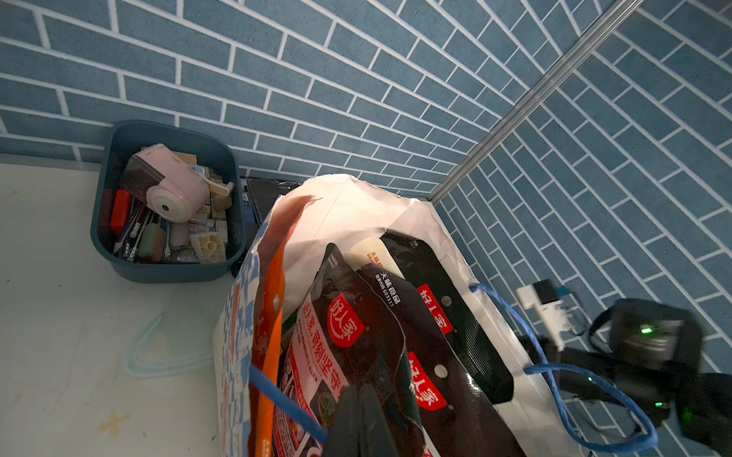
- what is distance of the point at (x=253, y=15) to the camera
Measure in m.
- 0.335 m
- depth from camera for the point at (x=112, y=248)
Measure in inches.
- 12.4 in
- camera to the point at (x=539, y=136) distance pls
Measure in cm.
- 66.9 cm
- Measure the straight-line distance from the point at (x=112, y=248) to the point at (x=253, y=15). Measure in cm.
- 33.1 cm
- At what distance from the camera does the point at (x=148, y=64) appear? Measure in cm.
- 33.7 cm
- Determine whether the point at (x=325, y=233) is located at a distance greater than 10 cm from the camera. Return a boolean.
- true
